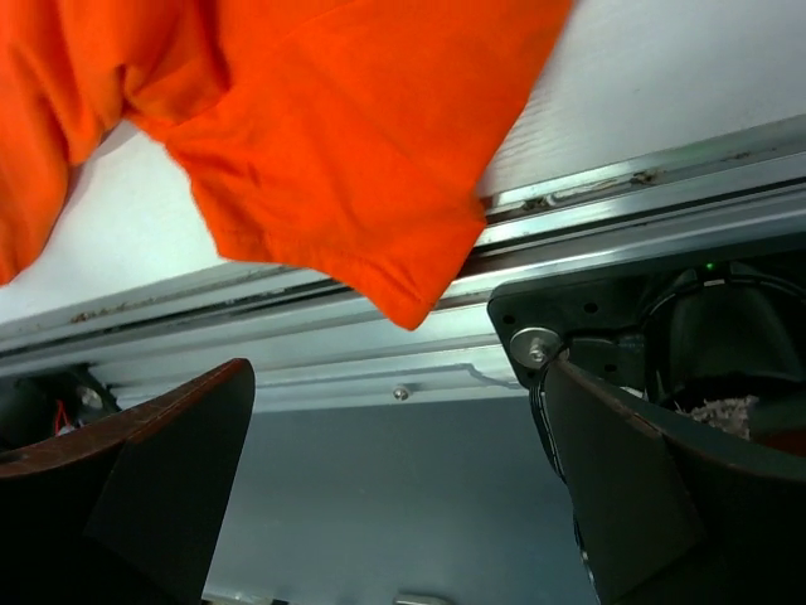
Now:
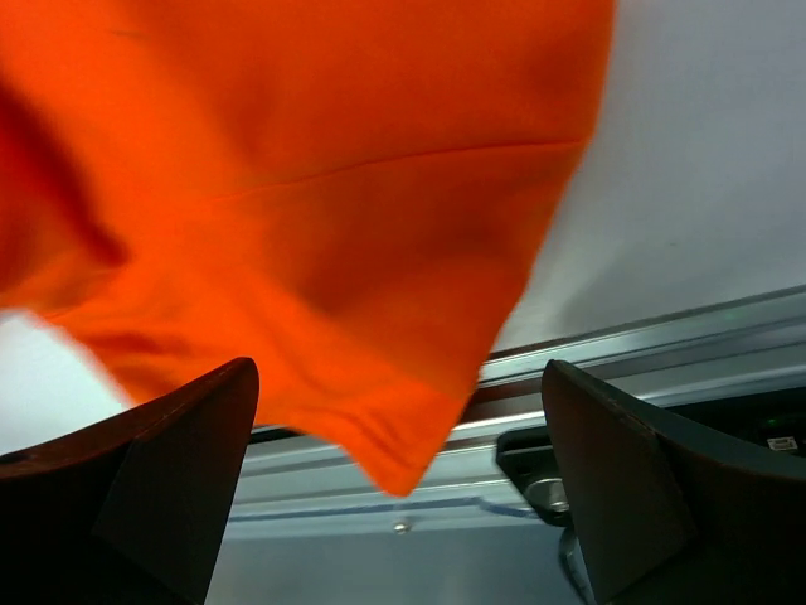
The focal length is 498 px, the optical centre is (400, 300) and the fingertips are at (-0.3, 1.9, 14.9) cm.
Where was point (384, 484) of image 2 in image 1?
[395, 318]
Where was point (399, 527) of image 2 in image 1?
[399, 393]
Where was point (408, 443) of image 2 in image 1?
[419, 282]
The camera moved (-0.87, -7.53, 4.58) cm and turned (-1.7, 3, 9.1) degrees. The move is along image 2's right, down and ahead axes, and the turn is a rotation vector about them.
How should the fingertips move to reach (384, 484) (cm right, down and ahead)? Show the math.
Match in image 1: (395, 318)
Lens distortion: small
Corrected for the turn = (395, 318) rotated by (1.7, -3, -9.1) degrees = (371, 306)
Disparity in y = 306 − 484 = -178 px
Pixels from centre = 306 − 300 = 6 px
Depth = (focal length × move down − pixels from centre × move ahead) ÷ disparity = (498 × (-7.53) − 6 × 4.58) ÷ (-178) = (-3749.94 − 27.48) ÷ (-178) = -3777.42 ÷ (-178) = 21.2 cm
Right of the camera = (x − centre x) × depth ÷ focal length = (384 − 400) × 21.2 ÷ 498 = -0.7 cm
Down from the camera = (y − centre y) × depth ÷ focal length = (484 − 300) × 21.2 ÷ 498 = 7.8 cm
Offset = (right, down, depth) − fingertips = (-0.7, 7.8, 21.2) − (-0.3, 1.9, 14.9) = (-0.4, 5.9, 6.3) cm
Would the fingertips close on that exact spot? no
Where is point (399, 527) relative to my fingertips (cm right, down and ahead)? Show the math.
Match in image 1: (399, 393)
Lens distortion: small
Corrected for the turn = (399, 393) rotated by (1.7, -3, -9.1) degrees = (387, 379)
Disparity in y = 379 − 527 = -148 px
Pixels from centre = 379 − 300 = 79 px
Depth = (focal length × move down − pixels from centre × move ahead) ÷ disparity = (498 × (-7.53) − 79 × 4.58) ÷ (-148) = (-3749.94 − 361.82) ÷ (-148) = -4111.76 ÷ (-148) = 27.8 cm
Right of the camera = (x − centre x) × depth ÷ focal length = (399 − 400) × 27.8 ÷ 498 = -0.1 cm
Down from the camera = (y − centre y) × depth ÷ focal length = (527 − 300) × 27.8 ÷ 498 = 12.7 cm
Offset = (right, down, depth) − fingertips = (-0.1, 12.7, 27.8) − (-0.3, 1.9, 14.9) = (0.2, 10.8, 12.9) cm
Would the fingertips close on that exact spot? no
